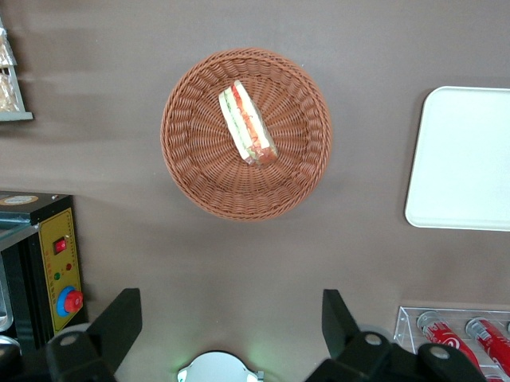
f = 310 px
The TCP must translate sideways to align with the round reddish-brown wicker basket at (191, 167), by 4 in to the left.
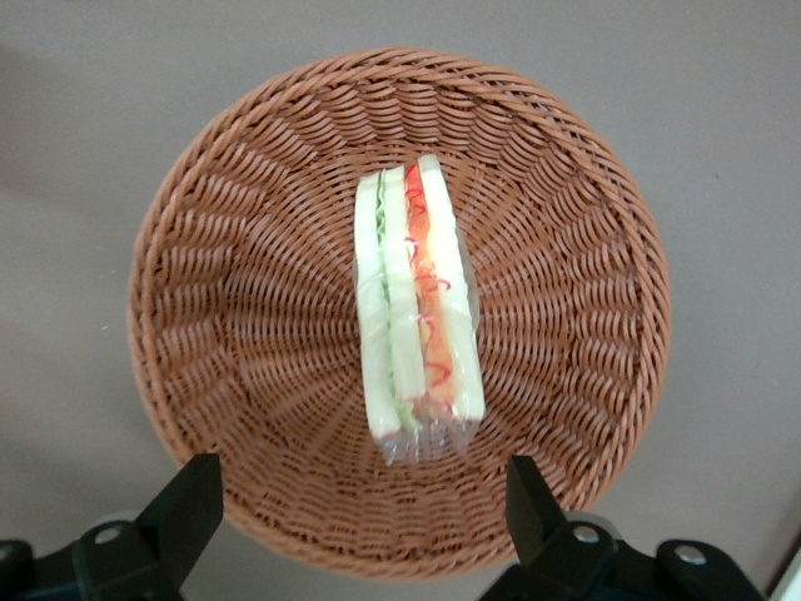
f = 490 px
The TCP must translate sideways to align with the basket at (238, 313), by 4 in to the left.
